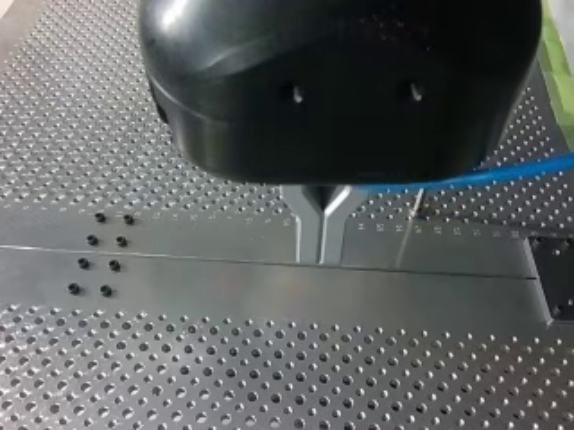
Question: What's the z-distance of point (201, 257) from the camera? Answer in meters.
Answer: 0.545 meters

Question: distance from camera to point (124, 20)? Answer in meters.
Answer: 0.834 meters

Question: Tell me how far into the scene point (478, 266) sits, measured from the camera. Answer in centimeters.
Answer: 54.9 centimeters

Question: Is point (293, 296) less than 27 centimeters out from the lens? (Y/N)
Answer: N

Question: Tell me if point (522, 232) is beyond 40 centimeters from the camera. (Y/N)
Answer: Y

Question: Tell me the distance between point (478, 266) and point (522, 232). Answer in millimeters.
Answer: 72 millimeters

